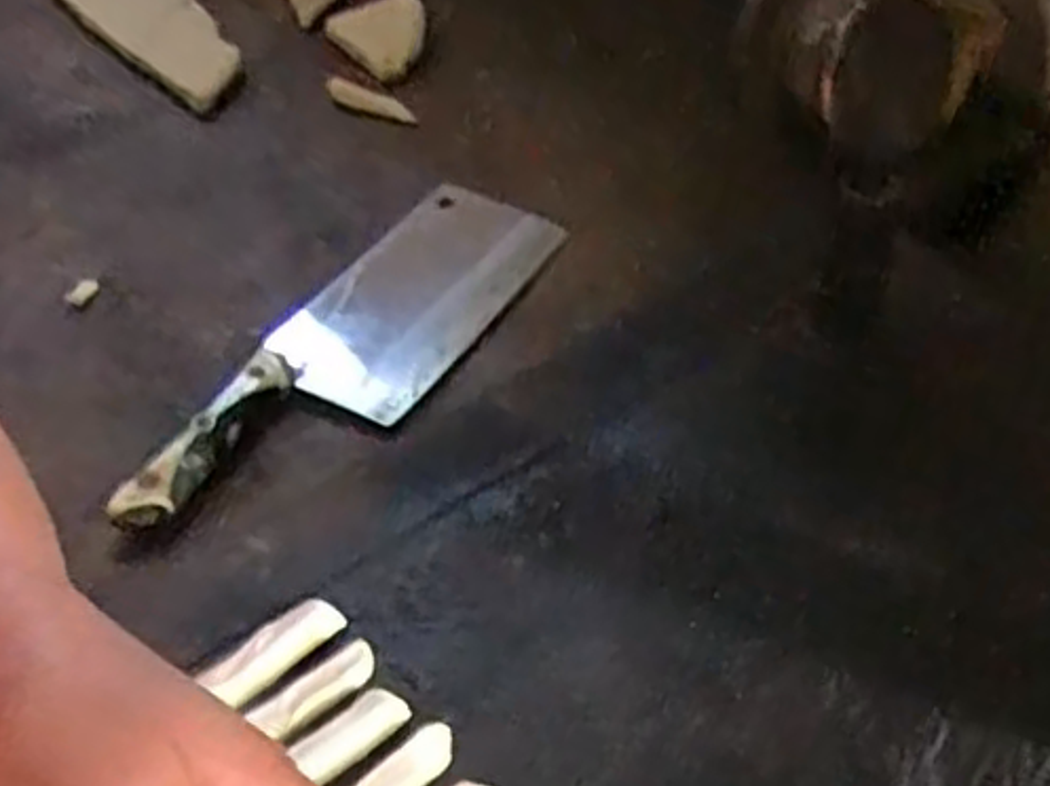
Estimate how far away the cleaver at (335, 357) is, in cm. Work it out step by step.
Edge pixels: (148, 529), (483, 194)
Actual size ≈ 25.5 cm
Size in pixels = √((483 - 148)² + (529 - 194)²) = 474 px
Focal length ≈ 1240 px
Distance = focal length · actual size / size in pixels = 1240 · 25.5 / 474 = 66.7 cm
